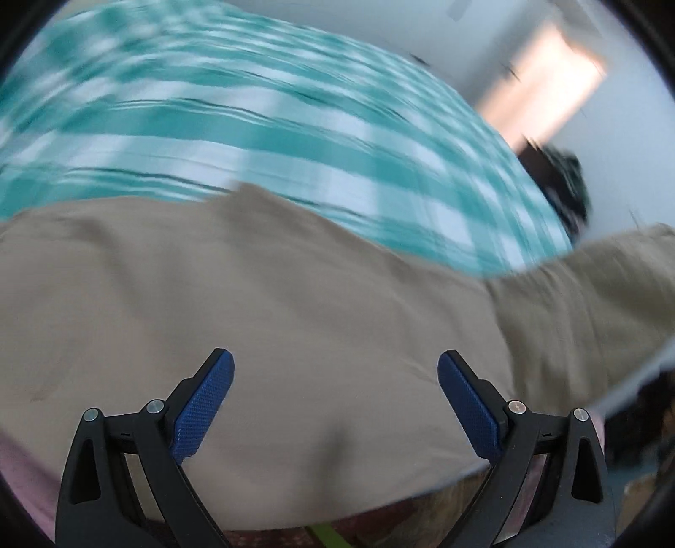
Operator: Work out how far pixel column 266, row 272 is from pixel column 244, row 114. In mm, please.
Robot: About 278mm
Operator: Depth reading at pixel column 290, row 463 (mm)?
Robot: About 136mm
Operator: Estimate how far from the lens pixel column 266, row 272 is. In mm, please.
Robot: About 219mm
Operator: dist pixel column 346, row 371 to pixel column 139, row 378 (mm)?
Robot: About 152mm
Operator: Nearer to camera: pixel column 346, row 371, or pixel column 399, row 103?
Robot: Pixel column 346, row 371
